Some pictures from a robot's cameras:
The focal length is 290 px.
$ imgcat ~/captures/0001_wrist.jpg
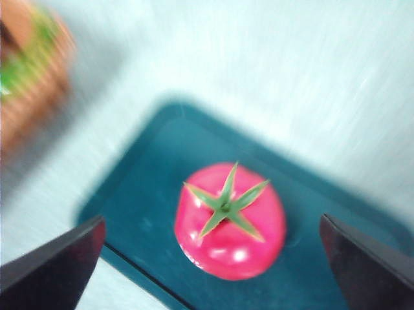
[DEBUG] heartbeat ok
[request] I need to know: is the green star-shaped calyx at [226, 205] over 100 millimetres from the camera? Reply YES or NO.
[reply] YES.
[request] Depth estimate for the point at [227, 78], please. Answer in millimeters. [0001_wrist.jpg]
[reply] 297 millimetres.
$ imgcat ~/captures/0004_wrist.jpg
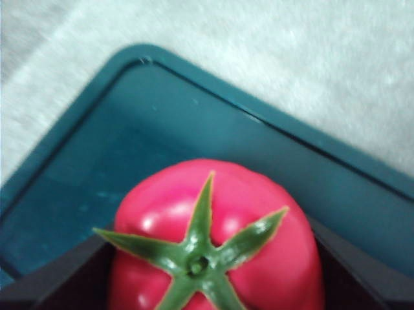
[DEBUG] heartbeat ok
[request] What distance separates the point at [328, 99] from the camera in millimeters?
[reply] 171 millimetres.
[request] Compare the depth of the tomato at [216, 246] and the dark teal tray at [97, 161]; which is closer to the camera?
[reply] The tomato.
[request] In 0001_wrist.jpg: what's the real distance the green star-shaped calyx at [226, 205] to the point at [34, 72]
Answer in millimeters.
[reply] 190 millimetres.
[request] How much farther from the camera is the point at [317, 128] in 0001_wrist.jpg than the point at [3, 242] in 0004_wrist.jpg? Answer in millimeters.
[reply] 113 millimetres.
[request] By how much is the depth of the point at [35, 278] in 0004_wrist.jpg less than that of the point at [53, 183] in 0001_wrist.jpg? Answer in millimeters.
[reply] 198 millimetres.
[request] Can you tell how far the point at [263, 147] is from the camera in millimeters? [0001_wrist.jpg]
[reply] 268 millimetres.
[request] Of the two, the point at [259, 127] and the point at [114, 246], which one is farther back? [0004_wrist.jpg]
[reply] The point at [259, 127].
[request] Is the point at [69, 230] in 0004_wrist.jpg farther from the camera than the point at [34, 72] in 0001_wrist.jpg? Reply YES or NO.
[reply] NO.
